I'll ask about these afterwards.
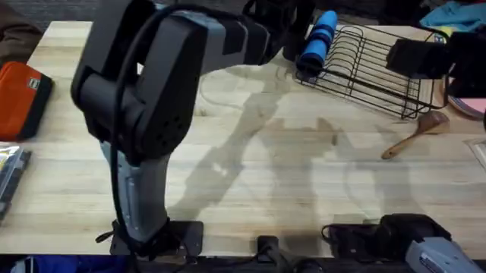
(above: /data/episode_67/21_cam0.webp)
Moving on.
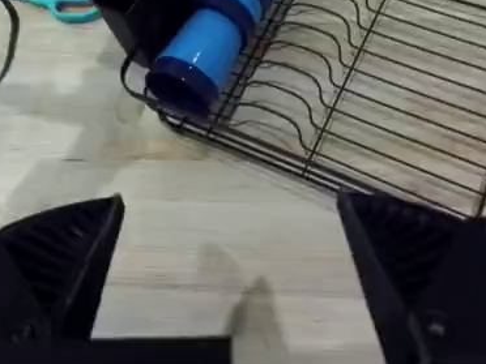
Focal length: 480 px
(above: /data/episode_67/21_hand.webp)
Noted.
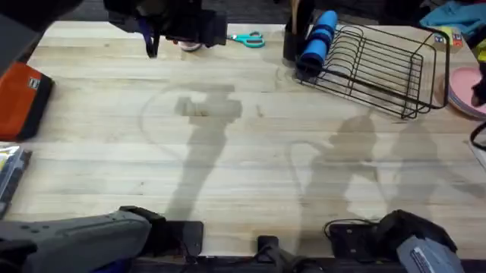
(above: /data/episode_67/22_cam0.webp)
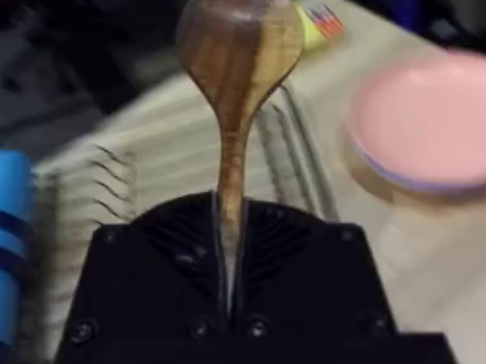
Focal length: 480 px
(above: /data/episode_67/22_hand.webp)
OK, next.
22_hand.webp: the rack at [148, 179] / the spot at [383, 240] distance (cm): 27.9
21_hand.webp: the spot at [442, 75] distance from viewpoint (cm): 52.4
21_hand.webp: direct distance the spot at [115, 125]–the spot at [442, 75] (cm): 36.6
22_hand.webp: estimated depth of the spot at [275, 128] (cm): 57.0
